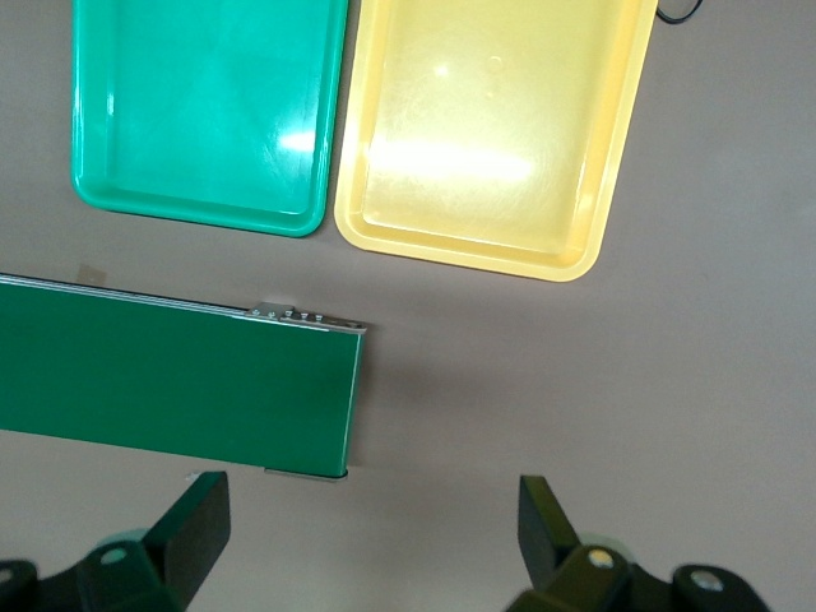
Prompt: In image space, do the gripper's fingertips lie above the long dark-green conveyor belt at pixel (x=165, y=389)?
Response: No.

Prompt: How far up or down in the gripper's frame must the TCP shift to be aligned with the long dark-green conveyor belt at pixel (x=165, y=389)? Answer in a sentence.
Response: The up/down offset of the long dark-green conveyor belt at pixel (x=165, y=389) from the tool axis, in the gripper's frame, is 5.5 cm down.

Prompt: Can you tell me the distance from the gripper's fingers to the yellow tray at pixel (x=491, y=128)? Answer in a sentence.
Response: The gap from the gripper tips to the yellow tray at pixel (x=491, y=128) is around 41.4 cm.

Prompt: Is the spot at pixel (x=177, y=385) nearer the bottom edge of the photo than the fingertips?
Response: No.

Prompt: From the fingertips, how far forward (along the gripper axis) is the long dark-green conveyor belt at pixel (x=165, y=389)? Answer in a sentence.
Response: Projected onto the approach axis, the distance from the fingertips to the long dark-green conveyor belt at pixel (x=165, y=389) comes to 31.0 cm.

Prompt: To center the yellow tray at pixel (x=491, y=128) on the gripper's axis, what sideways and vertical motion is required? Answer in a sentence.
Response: In gripper coordinates, pointing the fingers straight at the yellow tray at pixel (x=491, y=128) calls for a shift of 9.4 cm right and 20.0 cm up.

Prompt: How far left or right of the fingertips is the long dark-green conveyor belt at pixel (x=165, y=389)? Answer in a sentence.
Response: The left-right offset of the long dark-green conveyor belt at pixel (x=165, y=389) with respect to the end effector is 22.5 cm left.

